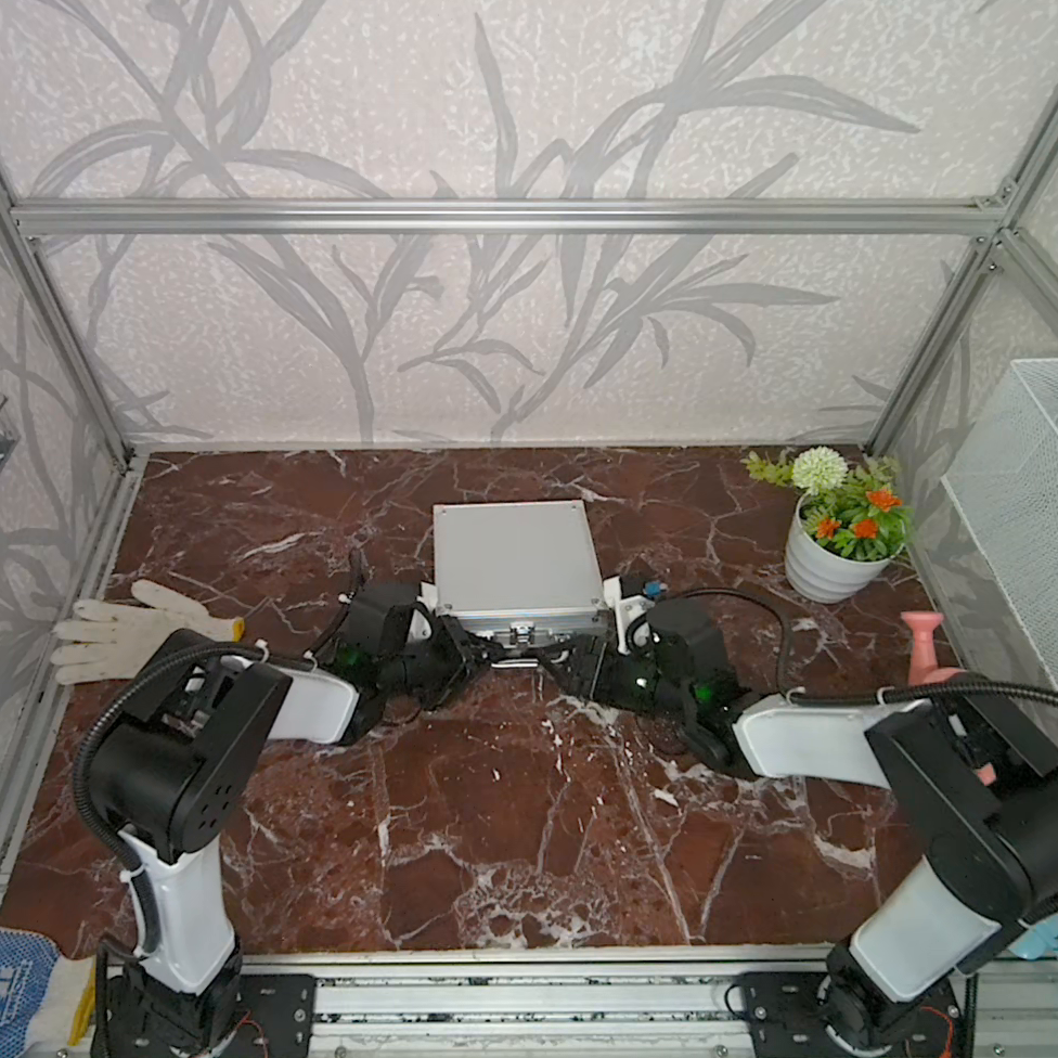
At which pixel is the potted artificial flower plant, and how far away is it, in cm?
(848, 523), 94.6 cm
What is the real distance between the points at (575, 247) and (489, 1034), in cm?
88.1
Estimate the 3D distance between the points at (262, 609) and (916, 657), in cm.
79.6
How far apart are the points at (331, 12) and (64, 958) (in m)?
0.981
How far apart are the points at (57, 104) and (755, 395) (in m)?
0.987
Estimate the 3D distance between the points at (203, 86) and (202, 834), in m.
0.772
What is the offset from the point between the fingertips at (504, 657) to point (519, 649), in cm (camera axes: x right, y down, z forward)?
2.0, -0.4, 3.2
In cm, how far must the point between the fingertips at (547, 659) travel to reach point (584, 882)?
23.7
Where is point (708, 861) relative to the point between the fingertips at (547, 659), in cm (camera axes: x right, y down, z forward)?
16.3, 20.1, -7.6
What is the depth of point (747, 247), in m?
1.022
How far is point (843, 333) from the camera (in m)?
1.124
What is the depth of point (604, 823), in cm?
87.3
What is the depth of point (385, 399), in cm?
121.5
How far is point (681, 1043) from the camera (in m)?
0.739
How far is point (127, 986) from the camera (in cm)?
76.1
